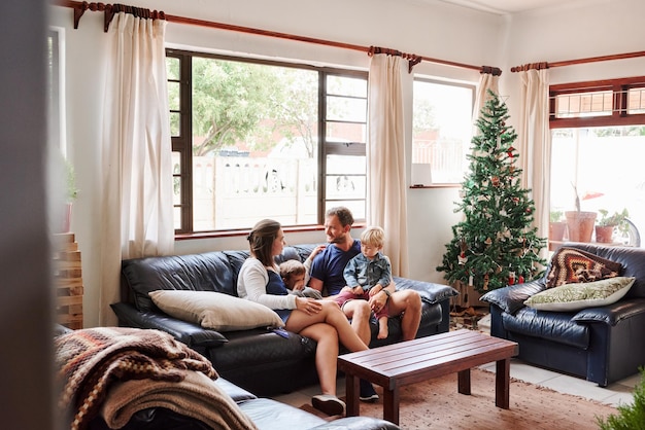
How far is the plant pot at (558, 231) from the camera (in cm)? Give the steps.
Endpoints: (557, 221), (557, 241)
Physical span: about 19.4 cm
Span in pixels = 241 - 221 = 20 px
Focal length: about 660 px
Depth = focal length * physical span / span in pixels = 660 * 19.4 / 20 = 640.2 cm
